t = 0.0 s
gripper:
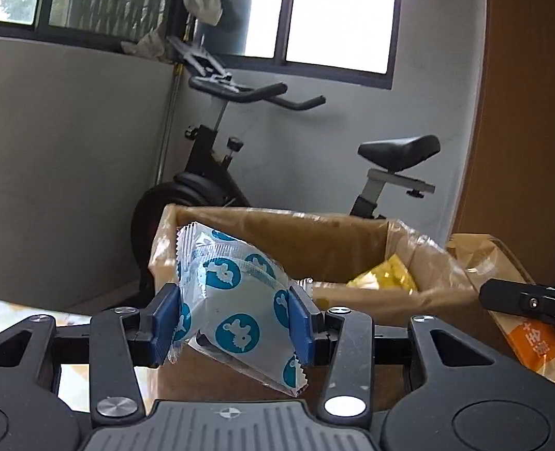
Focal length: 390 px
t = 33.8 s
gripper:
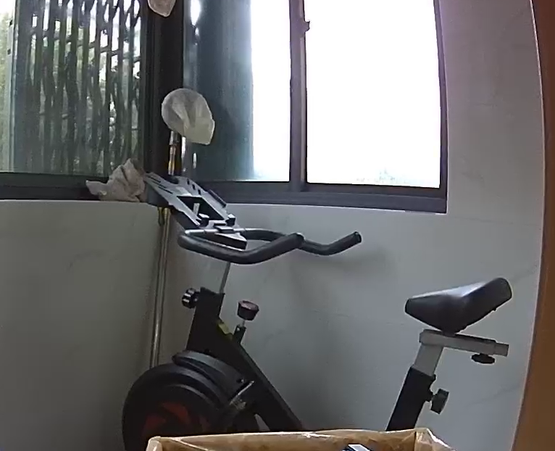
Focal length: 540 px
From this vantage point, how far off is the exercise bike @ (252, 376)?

Roughly 54.0 inches from the viewpoint.

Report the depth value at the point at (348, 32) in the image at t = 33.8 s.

Estimated at 67.2 inches.

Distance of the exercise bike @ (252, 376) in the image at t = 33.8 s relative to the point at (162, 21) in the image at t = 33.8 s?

~54.4 inches

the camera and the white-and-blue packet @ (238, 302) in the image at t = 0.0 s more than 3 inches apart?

Yes.

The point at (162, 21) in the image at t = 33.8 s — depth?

78.1 inches from the camera.

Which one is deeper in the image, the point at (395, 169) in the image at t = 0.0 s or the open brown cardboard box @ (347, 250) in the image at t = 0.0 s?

That would be the point at (395, 169) in the image at t = 0.0 s.

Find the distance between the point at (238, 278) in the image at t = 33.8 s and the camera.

It's about 67.6 inches away.

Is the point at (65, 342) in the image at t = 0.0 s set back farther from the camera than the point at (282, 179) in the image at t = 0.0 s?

No.

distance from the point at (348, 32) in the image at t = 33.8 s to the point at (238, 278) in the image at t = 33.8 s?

Somewhere around 34.8 inches.

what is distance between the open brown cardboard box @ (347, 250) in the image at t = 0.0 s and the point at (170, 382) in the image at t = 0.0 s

Roughly 11.6 inches in a straight line.

